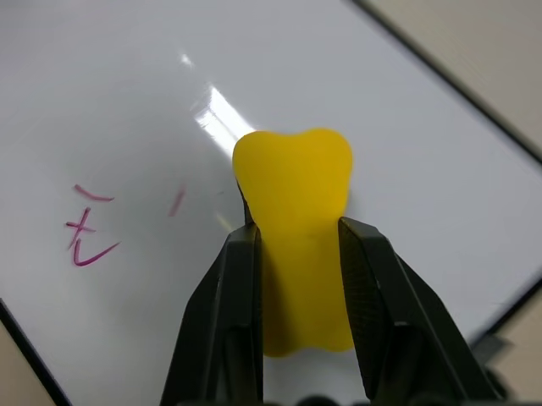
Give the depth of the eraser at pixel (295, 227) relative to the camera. Approximately 4 in.
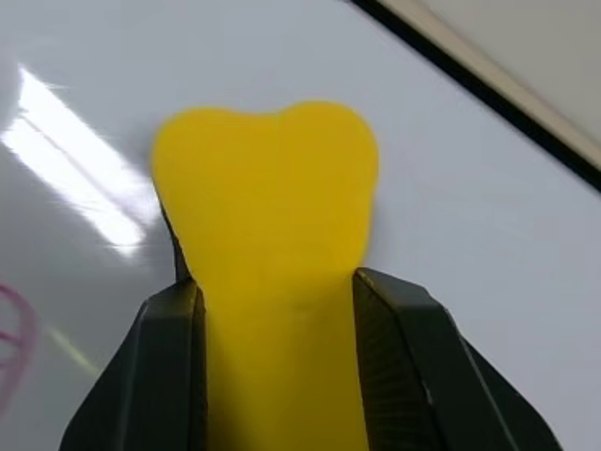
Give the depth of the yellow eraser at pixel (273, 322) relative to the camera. Approximately 4 in.
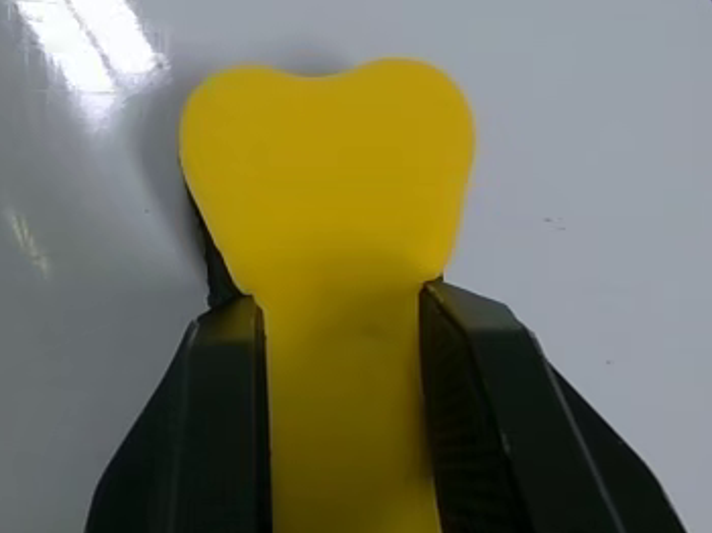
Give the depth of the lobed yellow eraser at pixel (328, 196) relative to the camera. Approximately 4 in.
